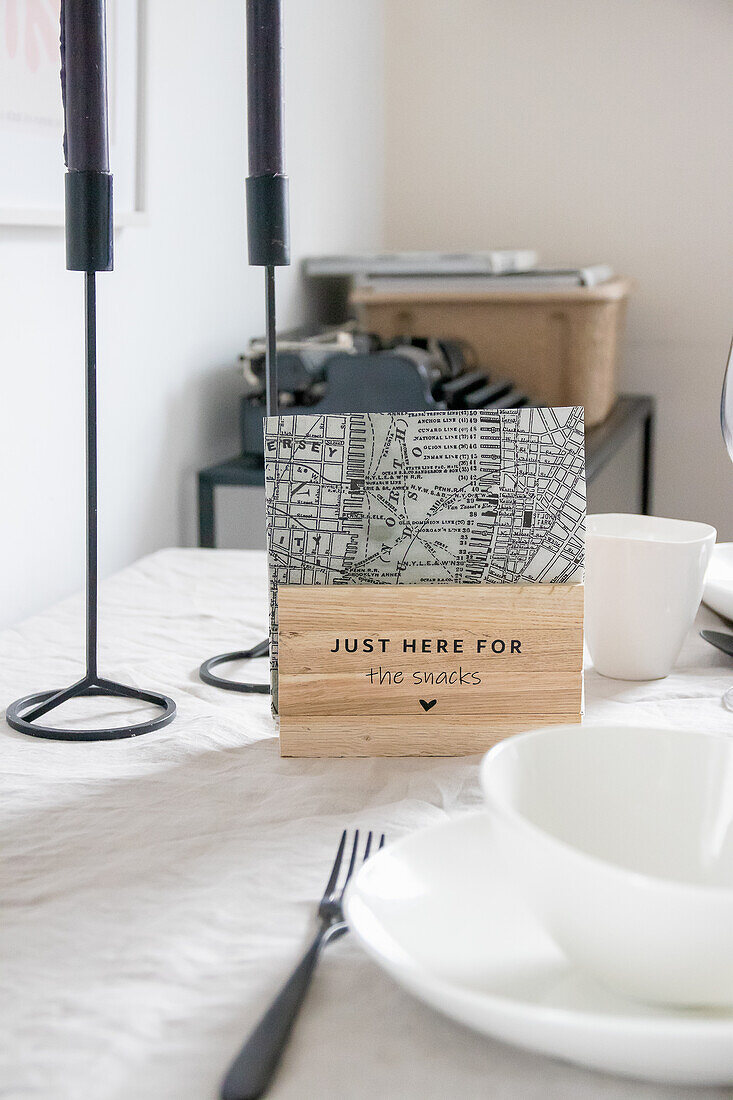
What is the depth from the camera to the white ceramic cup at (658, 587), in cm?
68.9
